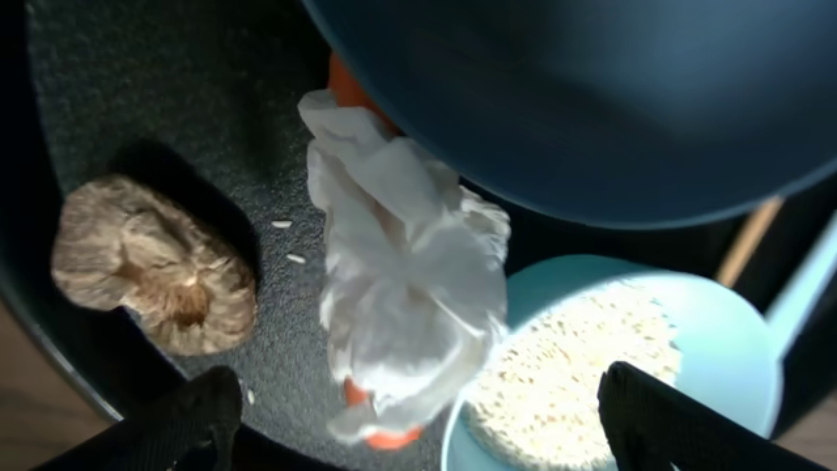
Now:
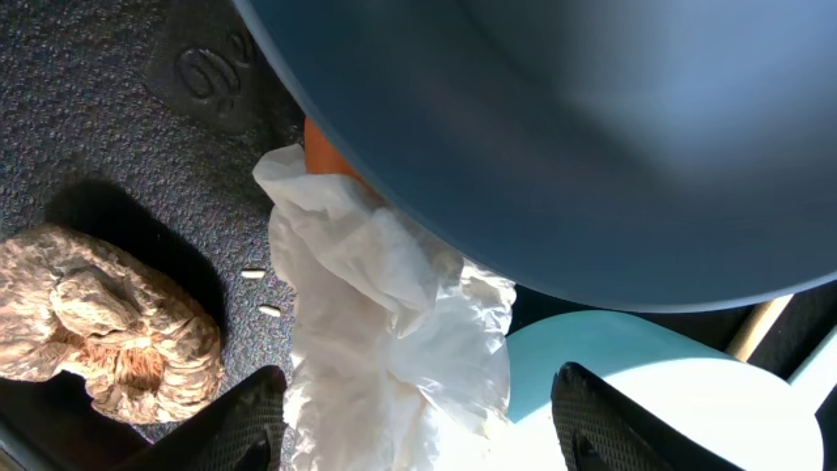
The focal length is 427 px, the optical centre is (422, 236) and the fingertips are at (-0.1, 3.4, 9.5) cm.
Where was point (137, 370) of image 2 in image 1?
[184, 308]
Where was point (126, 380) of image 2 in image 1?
[174, 316]
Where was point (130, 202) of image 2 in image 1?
[180, 160]
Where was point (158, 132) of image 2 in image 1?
[202, 99]
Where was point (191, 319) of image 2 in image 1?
[232, 258]
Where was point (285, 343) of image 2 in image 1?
[308, 289]
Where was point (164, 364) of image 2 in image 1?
[208, 298]
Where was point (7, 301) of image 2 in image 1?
[87, 234]
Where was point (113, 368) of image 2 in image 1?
[163, 305]
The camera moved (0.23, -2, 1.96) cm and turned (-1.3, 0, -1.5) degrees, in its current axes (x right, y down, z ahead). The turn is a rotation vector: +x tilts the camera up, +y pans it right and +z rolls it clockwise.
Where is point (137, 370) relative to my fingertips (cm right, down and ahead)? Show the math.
Same point in image 1: (184, 308)
Lens distortion: small
Corrected for the turn = (184, 308) rotated by (1.3, 0, 1.5) degrees = (183, 292)
Disparity in y = 292 − 370 = -78 px
Pixels from centre = 292 − 236 = 56 px
Depth = (focal length × move down − pixels from centre × move ahead) ÷ disparity = (427 × (-2) − 56 × 1.96) ÷ (-78) = (-854 − 109.76) ÷ (-78) = -963.76 ÷ (-78) = 12.4 cm
Right of the camera ≈ -8.4 cm
Down from the camera ≈ 4.0 cm
From the fingertips = (right, down, depth) − fingertips = (-8.4, 4.0, 12.4) − (-0.1, 3.4, 9.5) = (-8.3, 0.6, 2.9) cm
Between the fingers? no
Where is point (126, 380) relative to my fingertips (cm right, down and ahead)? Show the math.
Same point in image 1: (174, 316)
Lens distortion: small
Corrected for the turn = (174, 316) rotated by (1.3, 0, 1.5) degrees = (173, 300)
Disparity in y = 300 − 380 = -80 px
Pixels from centre = 300 − 236 = 64 px
Depth = (focal length × move down − pixels from centre × move ahead) ÷ disparity = (427 × (-2) − 64 × 1.96) ÷ (-80) = (-854 − 125.44) ÷ (-80) = -979.44 ÷ (-80) = 12.2 cm
Right of the camera ≈ -8.6 cm
Down from the camera ≈ 4.2 cm
From the fingertips = (right, down, depth) − fingertips = (-8.6, 4.2, 12.2) − (-0.1, 3.4, 9.5) = (-8.5, 0.8, 2.7) cm
Between the fingers? no
